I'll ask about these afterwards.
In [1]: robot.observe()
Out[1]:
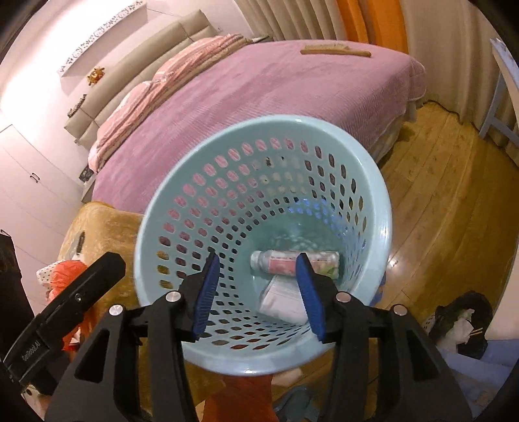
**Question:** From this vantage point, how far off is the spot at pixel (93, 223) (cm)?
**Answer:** The depth of the spot at pixel (93, 223) is 26.6 cm.

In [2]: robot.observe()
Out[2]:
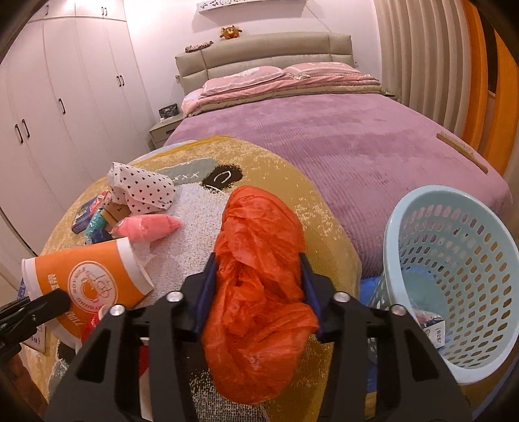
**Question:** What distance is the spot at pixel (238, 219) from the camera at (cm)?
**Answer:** Along the camera's viewing axis, the spot at pixel (238, 219) is 11.0 cm out.

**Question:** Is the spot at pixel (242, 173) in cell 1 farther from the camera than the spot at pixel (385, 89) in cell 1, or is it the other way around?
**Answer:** Between the spot at pixel (242, 173) in cell 1 and the spot at pixel (385, 89) in cell 1, the object deeper in the scene is the spot at pixel (385, 89) in cell 1.

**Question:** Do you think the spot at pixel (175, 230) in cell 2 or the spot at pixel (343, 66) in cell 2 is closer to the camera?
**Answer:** Of the two, the spot at pixel (175, 230) in cell 2 and the spot at pixel (343, 66) in cell 2, the one nearest the camera is the spot at pixel (175, 230) in cell 2.

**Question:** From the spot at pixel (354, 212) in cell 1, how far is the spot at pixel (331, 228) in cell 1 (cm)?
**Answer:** Between the spot at pixel (354, 212) in cell 1 and the spot at pixel (331, 228) in cell 1, the distance is 10.0 cm.

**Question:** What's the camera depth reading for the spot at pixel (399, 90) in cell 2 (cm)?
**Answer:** The estimated depth of the spot at pixel (399, 90) in cell 2 from the camera is 152.9 cm.

